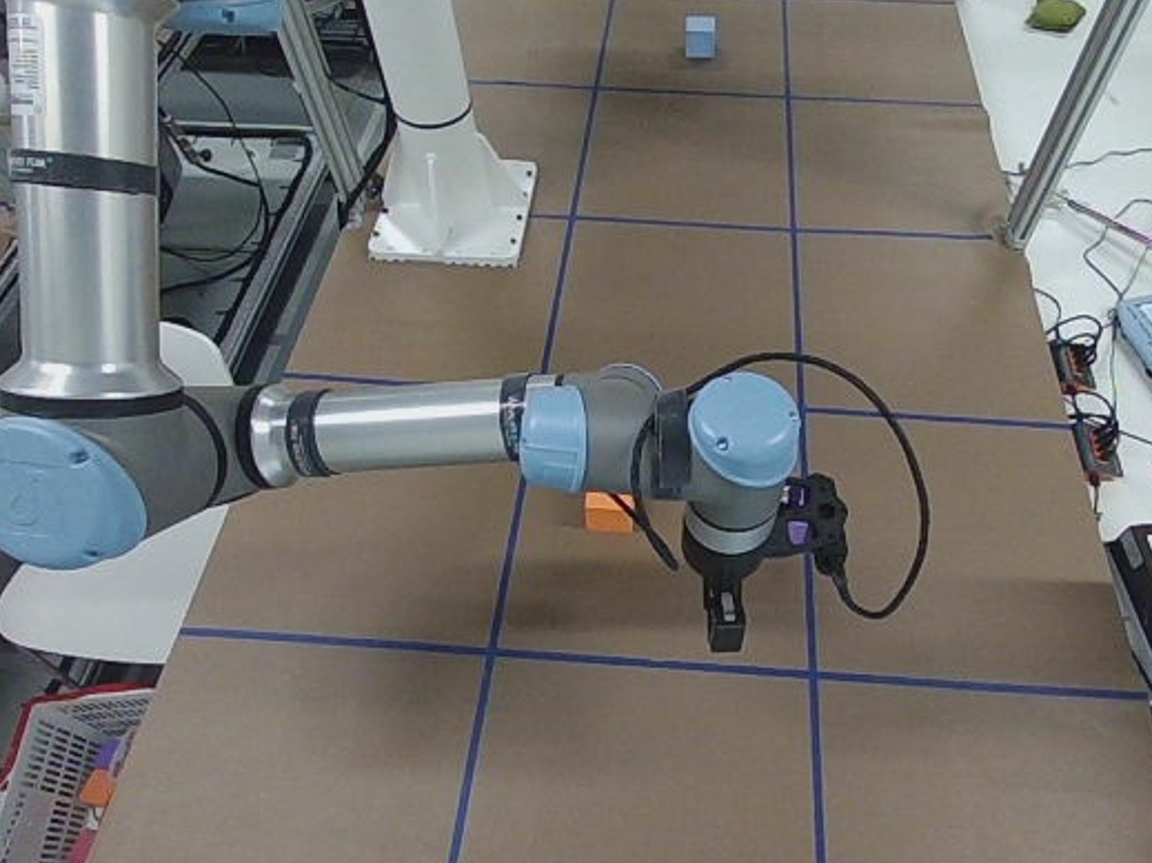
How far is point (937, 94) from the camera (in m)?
1.71
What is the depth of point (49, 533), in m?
0.57
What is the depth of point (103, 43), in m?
0.54
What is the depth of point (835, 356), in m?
1.31
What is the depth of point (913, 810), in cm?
91.6
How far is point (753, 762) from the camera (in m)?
0.95
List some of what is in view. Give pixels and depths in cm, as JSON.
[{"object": "white plastic basket", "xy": [38, 815], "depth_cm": 156.6}, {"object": "green bean bag", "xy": [1053, 12], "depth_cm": 201.8}]
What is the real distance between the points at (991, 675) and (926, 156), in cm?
101.5
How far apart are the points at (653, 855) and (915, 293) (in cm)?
94.9
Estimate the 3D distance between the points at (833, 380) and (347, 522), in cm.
74.1
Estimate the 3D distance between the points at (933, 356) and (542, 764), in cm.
84.0
